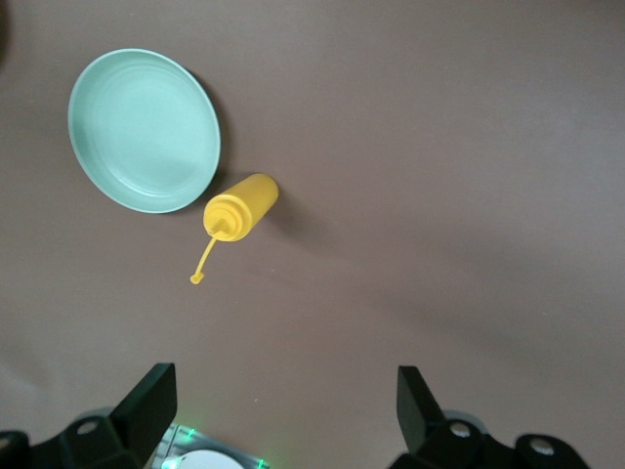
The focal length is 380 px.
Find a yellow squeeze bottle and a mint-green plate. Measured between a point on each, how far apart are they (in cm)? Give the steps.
Yellow squeeze bottle: pixel (239, 207), depth ≈ 35.6 cm
Mint-green plate: pixel (143, 130), depth ≈ 48.4 cm
Offset across the image ≈ 18.6 cm
Depth offset = 48.4 - 35.6 = 12.8 cm
Straight-line distance = √(offset across the image² + depth offset²) = √(18.6² + 12.8²) = 22.6 cm
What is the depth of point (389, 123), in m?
0.445
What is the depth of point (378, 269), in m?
0.507
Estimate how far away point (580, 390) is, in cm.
52.8
